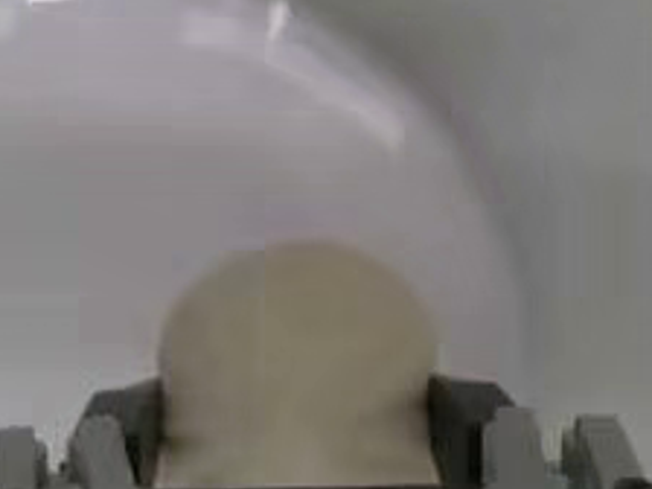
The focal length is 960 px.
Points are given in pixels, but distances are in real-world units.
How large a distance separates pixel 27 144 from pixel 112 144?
0.032 metres

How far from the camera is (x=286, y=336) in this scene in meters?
0.232

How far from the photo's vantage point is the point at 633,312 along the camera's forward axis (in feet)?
1.305

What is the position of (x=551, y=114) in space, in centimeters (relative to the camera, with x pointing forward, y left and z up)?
(39.4, -9.1, 5.3)

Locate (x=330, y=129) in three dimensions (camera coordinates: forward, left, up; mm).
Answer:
(371, -1, 45)

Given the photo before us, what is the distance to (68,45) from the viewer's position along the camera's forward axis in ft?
1.161

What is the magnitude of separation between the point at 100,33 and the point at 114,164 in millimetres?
50

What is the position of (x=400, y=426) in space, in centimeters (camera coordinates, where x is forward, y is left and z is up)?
(23.6, -1.7, -4.4)

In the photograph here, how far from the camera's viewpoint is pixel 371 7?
384mm

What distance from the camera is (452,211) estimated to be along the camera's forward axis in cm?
37.4

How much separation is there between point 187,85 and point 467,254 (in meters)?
0.126

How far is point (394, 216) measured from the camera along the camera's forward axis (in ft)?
1.232

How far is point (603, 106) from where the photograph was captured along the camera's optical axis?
0.398 metres

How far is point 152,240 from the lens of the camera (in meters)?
0.369

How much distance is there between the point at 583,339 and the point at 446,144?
0.098 m

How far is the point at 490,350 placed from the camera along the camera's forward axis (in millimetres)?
376
